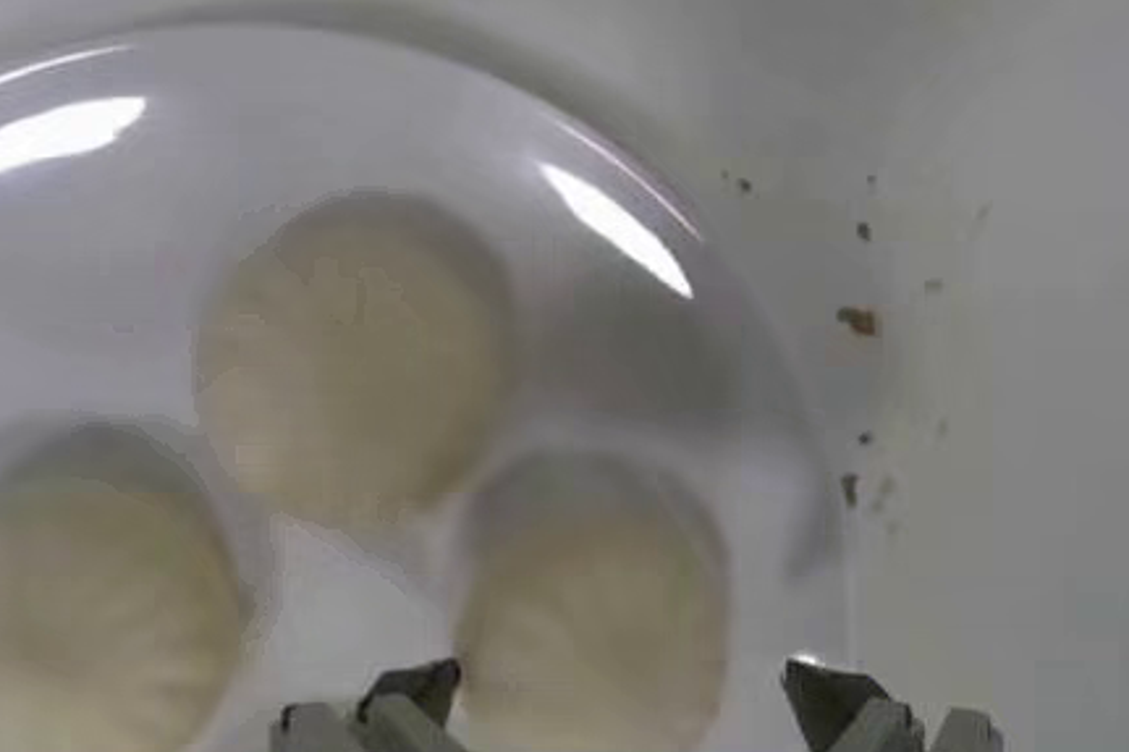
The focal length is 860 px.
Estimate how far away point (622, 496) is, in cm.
25.7
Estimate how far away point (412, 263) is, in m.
0.239
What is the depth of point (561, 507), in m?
0.254
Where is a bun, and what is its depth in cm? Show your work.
Pixel: (595, 601)
Edge pixels: (457, 635), (724, 635)
Size in pixels = 724 − 457 = 267 px
Real size ≈ 8.1 cm
Depth = focal length × real size ÷ size in pixels = 860 × 8.1 ÷ 267 = 26.1 cm
